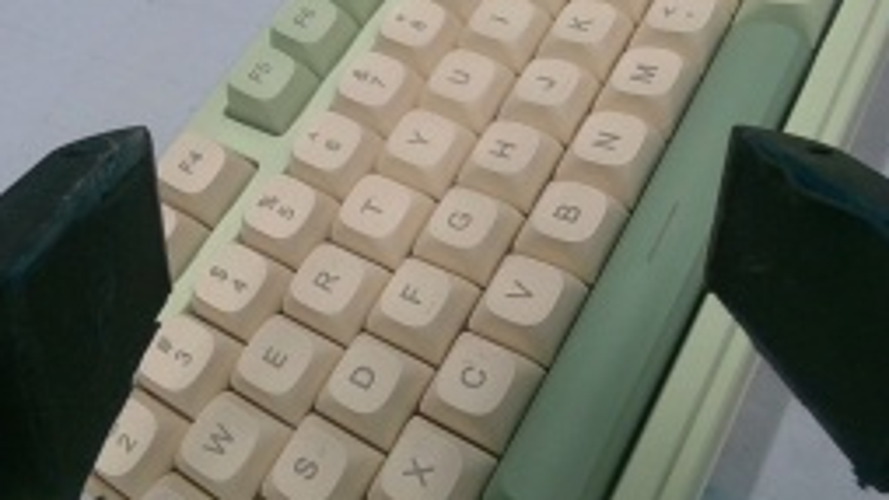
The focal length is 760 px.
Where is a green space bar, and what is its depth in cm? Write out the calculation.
Location: (575, 431)
Opposite edges: (614, 259), (698, 301)
Size in the image = √((698 - 614)² + (301 - 259)²) = 94 px
Physical size ≈ 1.7 cm
Depth = focal length × physical size / size in the image = 760 × 1.7 / 94 = 13.7 cm
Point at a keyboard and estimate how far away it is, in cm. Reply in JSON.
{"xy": [407, 459], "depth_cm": 13.3}
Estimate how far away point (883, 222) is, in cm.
7.7
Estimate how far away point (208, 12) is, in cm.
27.1
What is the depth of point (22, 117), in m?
0.271
